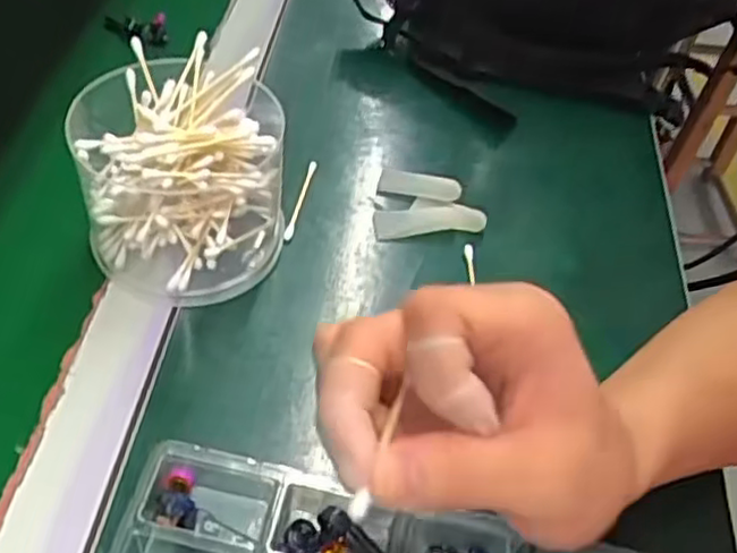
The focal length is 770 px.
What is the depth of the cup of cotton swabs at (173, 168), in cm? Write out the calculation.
Endpoints: (201, 30), (201, 305)
Actual size ≈ 15.3 cm
Size in pixels = 305 - 30 = 275 px
Distance from the camera = focal length * actual size / size in pixels = 770 * 15.3 / 275 = 42.8 cm
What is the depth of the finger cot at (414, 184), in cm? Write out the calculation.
Endpoints: (379, 180), (461, 191)
Actual size ≈ 5.4 cm
Size in pixels = sqrt((461 - 379)^2 + (191 - 180)^2) = 83 px
Distance from the camera = focal length * actual size / size in pixels = 770 * 5.4 / 83 = 50.1 cm
